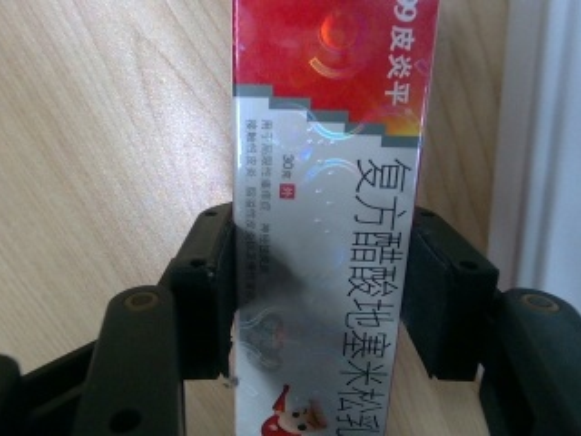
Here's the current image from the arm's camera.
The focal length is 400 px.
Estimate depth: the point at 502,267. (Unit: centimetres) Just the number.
12.7
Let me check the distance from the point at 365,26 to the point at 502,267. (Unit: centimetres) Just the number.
9.2
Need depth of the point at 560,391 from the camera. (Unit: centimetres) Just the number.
5.1
